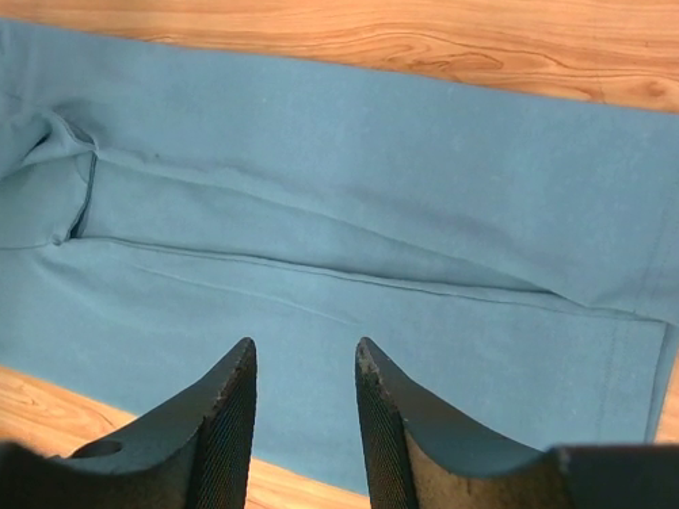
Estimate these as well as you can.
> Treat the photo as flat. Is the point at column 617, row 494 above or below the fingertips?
The point at column 617, row 494 appears below the fingertips in the photo.
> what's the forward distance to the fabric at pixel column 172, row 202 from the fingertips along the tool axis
It's 0.207 meters.
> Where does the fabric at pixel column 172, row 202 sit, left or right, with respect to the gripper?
left
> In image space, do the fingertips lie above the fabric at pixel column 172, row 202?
No.
